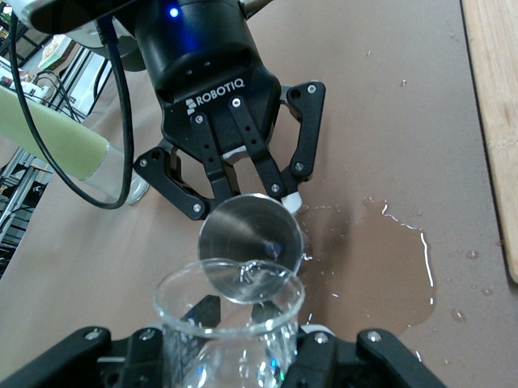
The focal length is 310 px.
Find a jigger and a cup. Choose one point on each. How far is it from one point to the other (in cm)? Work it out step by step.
Jigger: at (252, 243), depth ≈ 17.7 cm
Cup: at (235, 356), depth ≈ 9.8 cm
Offset in the image plane ≈ 2.3 cm
Depth offset = 17.7 − 9.8 = 7.9 cm
Total distance = √(offset in the image plane² + depth offset²) = √(2.3² + 7.9²) = 8.2 cm
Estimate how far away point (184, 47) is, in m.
0.197
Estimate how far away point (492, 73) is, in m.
0.241
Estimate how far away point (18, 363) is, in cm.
48.2
